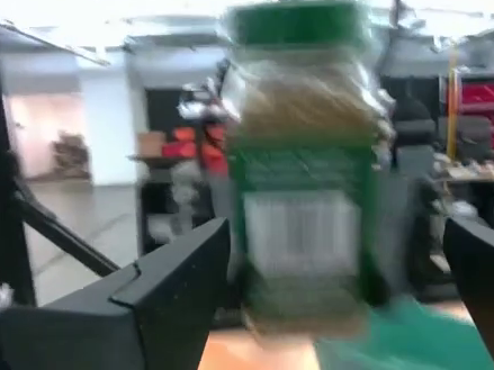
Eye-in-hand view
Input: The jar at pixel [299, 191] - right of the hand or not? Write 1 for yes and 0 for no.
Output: 0
